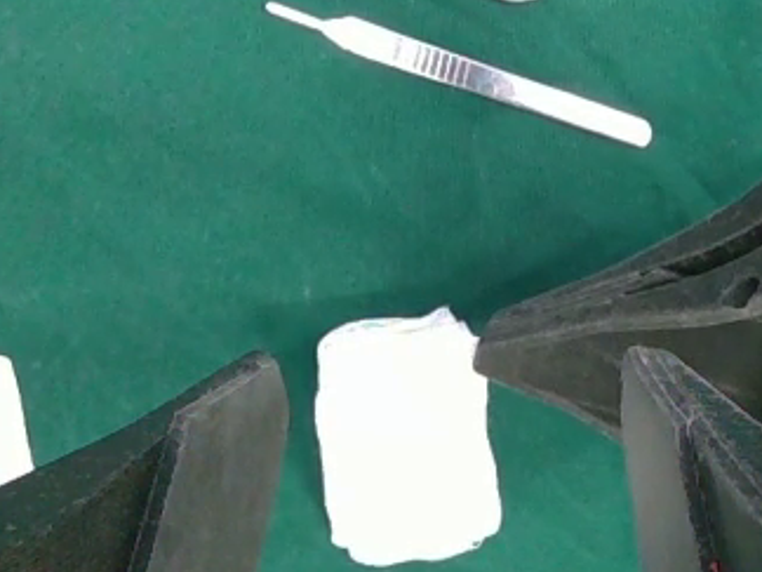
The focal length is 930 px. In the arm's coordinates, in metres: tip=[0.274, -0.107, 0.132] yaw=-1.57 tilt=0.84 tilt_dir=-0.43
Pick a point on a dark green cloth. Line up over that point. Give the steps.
Dark green cloth: pixel (34, 137)
Where the gripper would land: (287, 272)
Error right in the picture ≈ -0.061 m
Error up in the picture ≈ 0.037 m
Picture right, in the arm's axes = (cos(yaw), sin(yaw)) = (cos(-1.57), sin(-1.57)) = (0.001, -1.000)
Picture up, in the arm's axes = (-sin(yaw), cos(yaw)) = (1.000, 0.001)
Move = error right * picture right + error up * picture up = -0.061 * (0.001, -1.000) + 0.037 * (1.000, 0.001) = (0.037, 0.061) m
Goal = tip + move = (0.274, -0.107) + (0.037, 0.061) = (0.311, -0.046) m
Length of the move = sqrt(0.037^2 + 0.061^2) = 0.071 m
Lined up before moving (within 0.02 m)? 0.071 >= 0.02, so no
